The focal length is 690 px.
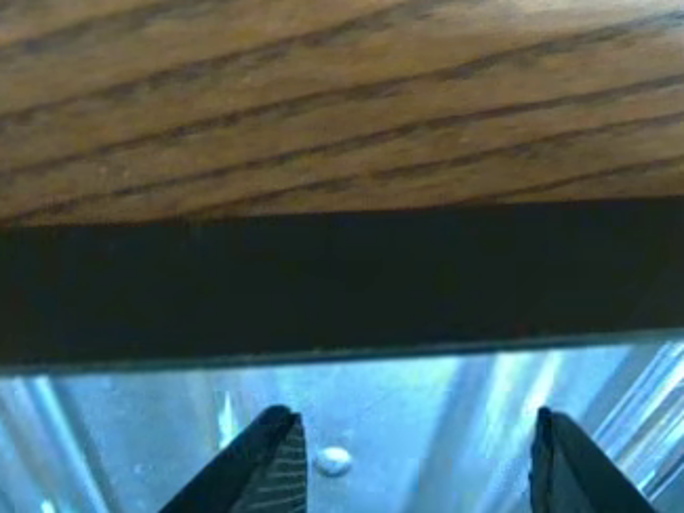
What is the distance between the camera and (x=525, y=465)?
13.8cm

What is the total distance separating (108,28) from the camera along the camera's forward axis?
0.100m

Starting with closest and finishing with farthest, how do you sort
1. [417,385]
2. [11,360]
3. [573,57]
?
[11,360] → [573,57] → [417,385]

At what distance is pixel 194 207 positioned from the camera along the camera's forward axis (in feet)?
0.376

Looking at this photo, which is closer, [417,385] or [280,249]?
[280,249]

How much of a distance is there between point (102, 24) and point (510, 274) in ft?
0.219

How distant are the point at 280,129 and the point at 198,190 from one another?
0.057 feet

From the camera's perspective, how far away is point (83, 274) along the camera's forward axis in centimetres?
9.7

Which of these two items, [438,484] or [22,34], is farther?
[438,484]

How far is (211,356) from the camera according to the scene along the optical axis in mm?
74

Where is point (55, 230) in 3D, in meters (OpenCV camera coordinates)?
(-0.046, -0.004, 0.116)

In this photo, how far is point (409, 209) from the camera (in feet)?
0.366

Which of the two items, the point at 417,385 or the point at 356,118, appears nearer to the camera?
the point at 356,118

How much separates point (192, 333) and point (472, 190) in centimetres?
5.2

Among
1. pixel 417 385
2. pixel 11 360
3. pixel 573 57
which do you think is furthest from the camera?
pixel 417 385

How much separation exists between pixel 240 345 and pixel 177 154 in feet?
0.149

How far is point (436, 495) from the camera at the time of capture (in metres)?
0.145

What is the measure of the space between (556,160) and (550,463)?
46mm

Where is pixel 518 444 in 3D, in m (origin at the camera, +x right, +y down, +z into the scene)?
(0.035, 0.037, 0.134)

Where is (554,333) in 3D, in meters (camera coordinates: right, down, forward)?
(0.022, 0.008, 0.071)

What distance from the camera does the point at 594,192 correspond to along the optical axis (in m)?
0.108

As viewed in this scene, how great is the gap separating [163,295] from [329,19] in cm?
4.4

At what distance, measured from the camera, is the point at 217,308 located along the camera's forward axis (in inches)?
3.34
